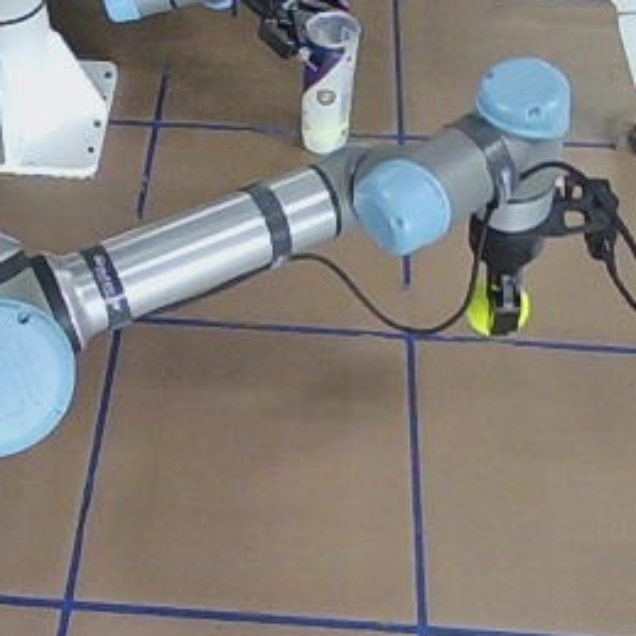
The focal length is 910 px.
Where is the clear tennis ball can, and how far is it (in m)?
(332, 45), 1.288 m
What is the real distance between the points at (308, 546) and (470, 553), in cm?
18.9
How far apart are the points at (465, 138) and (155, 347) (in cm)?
58.3
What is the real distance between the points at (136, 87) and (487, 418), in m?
0.818
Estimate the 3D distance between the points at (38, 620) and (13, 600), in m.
0.038
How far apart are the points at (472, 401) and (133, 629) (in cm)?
51.6
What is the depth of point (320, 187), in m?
0.849
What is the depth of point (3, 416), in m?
0.628
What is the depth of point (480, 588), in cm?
103.5
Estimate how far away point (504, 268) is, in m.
0.907
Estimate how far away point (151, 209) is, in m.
1.375
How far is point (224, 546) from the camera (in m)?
1.061
